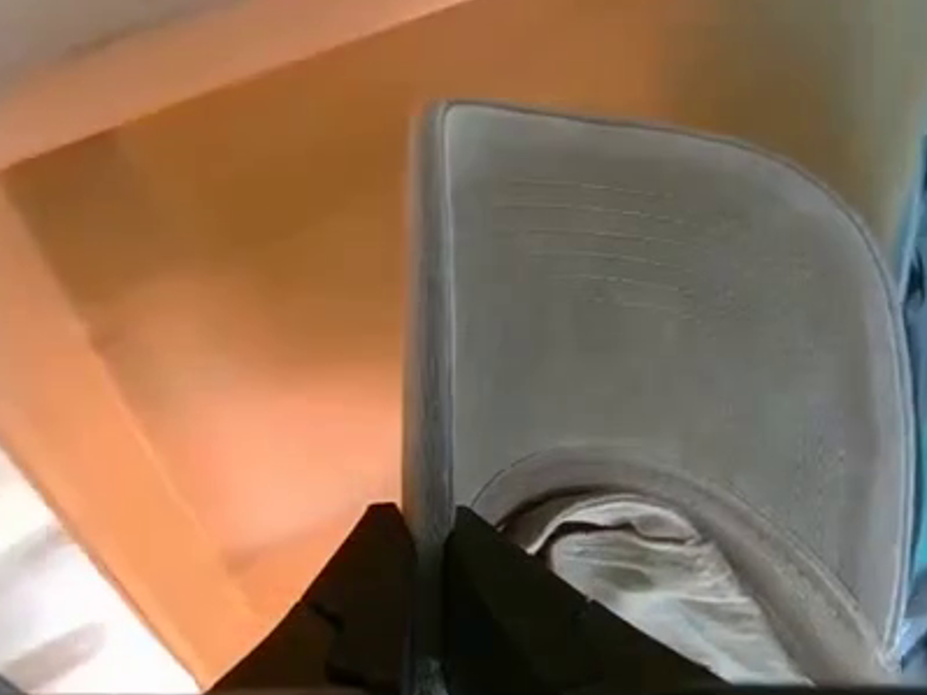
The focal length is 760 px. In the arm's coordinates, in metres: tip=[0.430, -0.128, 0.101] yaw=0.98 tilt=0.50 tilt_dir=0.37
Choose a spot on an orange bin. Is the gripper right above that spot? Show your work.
Orange bin: pixel (182, 289)
Going straight down, the gripper lands at: (227, 247)
Gap right in the picture ≈ -0.013 m
Gap up in the picture ≈ -0.009 m
Picture right, in the arm's axes = (cos(yaw), sin(yaw)) = (cos(0.98), sin(0.98)) = (0.557, 0.830)
Picture up, in the arm's axes = (-sin(yaw), cos(yaw)) = (-0.830, 0.557)
Move = gap right * picture right + gap up * picture up = -0.013 * (0.557, 0.830) + (-0.009) * (-0.830, 0.557) = (0.000, -0.016) m
New position = tip + move = (0.430, -0.128) + (0.000, -0.016) = (0.430, -0.144) m
Distance to move = sqrt(0.000^2 + (-0.016)^2) = 0.016 m
Lined up (within 0.02 m)? 0.016 < 0.02, so yes
